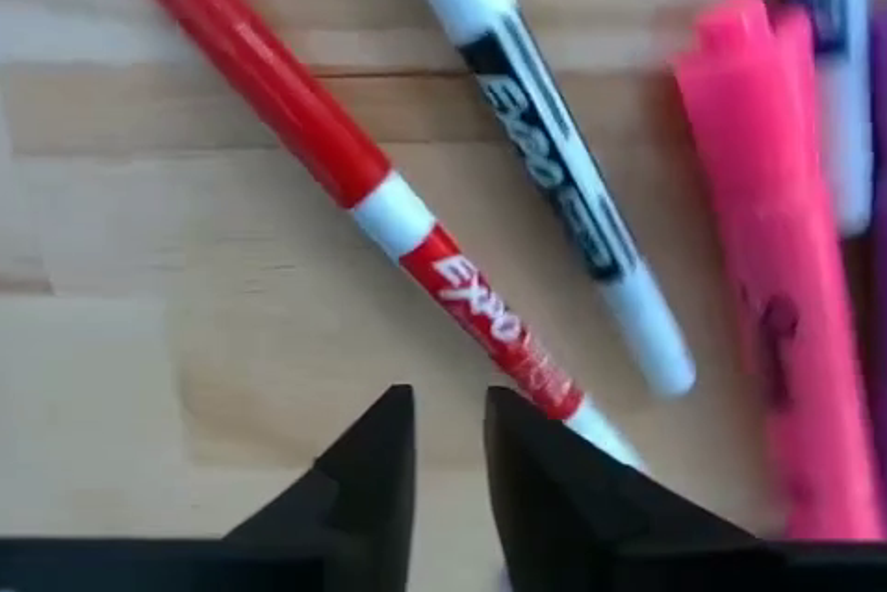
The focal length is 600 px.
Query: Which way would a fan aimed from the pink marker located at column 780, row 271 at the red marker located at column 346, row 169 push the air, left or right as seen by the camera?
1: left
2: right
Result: 1
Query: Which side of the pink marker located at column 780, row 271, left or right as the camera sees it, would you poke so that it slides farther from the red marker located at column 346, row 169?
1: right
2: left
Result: 2
